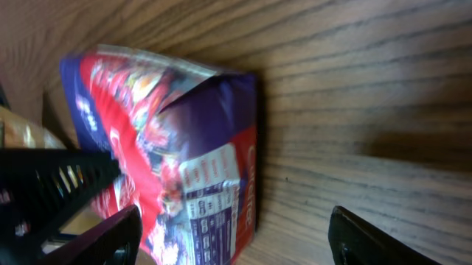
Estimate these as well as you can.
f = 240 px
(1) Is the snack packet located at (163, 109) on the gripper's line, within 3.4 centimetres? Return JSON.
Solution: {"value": false}
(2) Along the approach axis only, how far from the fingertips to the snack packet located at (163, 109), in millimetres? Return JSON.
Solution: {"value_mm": 23}
